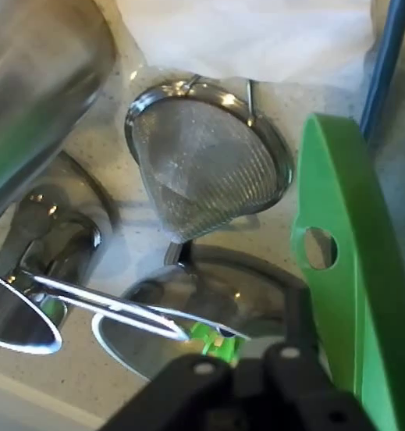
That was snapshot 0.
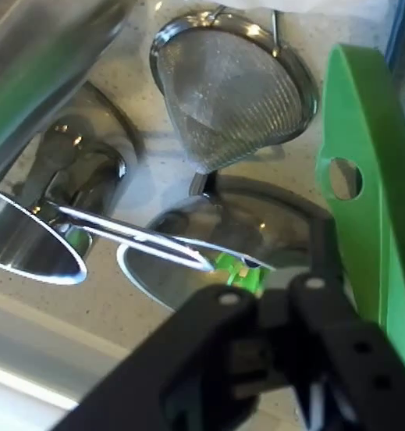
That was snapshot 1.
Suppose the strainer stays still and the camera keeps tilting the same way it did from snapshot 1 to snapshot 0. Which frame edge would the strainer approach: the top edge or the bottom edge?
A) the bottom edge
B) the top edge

A

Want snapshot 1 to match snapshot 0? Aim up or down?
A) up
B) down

A

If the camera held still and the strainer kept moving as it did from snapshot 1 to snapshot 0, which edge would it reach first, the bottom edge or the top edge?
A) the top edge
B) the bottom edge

B

